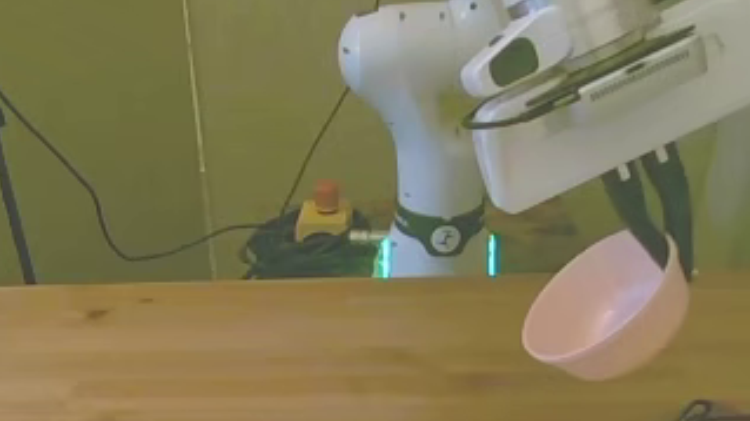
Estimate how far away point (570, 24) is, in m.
0.572
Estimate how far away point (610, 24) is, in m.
0.569
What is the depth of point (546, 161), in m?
0.619
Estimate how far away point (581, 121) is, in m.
0.611
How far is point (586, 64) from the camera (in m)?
0.592
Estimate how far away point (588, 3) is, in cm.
56.6
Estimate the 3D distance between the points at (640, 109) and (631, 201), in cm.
6.1
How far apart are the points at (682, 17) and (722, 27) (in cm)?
2.6
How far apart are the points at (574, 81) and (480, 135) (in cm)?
6.8
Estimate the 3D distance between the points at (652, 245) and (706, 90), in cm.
10.6
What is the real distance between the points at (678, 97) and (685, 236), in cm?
9.4
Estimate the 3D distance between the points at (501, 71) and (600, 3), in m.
0.069
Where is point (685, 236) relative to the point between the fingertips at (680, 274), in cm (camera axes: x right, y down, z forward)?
-0.4, -2.4, -1.9
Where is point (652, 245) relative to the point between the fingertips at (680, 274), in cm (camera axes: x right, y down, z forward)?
-2.6, -1.8, -1.6
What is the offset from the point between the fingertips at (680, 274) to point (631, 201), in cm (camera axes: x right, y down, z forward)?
-4.4, -4.8, -2.5
